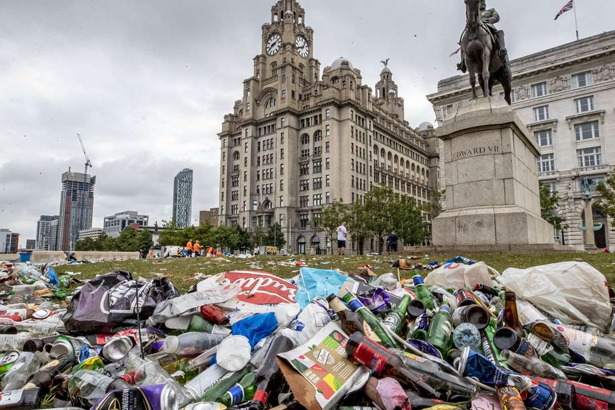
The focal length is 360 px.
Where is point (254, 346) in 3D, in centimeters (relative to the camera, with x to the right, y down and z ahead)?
(-36, 96, 247)

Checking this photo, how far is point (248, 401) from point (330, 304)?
84 cm

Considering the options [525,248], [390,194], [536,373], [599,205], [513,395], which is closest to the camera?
[513,395]

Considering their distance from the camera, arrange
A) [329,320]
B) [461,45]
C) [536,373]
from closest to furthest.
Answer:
[536,373]
[329,320]
[461,45]

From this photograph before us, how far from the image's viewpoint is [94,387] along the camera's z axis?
2047 mm

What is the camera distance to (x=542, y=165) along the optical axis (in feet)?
142

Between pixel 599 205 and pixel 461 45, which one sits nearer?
pixel 461 45

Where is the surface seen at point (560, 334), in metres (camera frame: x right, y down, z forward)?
(1.81, 0.92, 2.46)

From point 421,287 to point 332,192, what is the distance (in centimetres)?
6143

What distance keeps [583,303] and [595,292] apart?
0.50ft

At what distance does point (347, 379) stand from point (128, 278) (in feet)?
9.73

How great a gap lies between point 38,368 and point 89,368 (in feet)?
1.61

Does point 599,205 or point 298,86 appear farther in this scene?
point 298,86

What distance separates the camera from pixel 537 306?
3.14m

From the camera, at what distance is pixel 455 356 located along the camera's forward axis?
2290 mm

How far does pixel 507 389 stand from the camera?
183 cm

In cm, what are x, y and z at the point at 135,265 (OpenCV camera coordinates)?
(-583, 206, 1270)

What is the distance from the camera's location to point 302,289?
3.89 metres

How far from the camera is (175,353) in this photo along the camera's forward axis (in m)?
2.46

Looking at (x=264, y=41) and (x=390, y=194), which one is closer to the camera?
(x=390, y=194)

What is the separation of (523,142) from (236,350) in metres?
12.3

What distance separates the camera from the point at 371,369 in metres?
1.94

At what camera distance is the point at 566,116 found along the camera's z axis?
138ft
